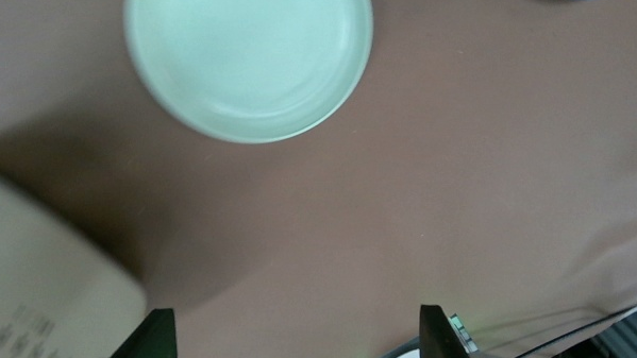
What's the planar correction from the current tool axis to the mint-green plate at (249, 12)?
5.7cm left, 17.2cm up

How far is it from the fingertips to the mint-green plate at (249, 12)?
~27.3cm

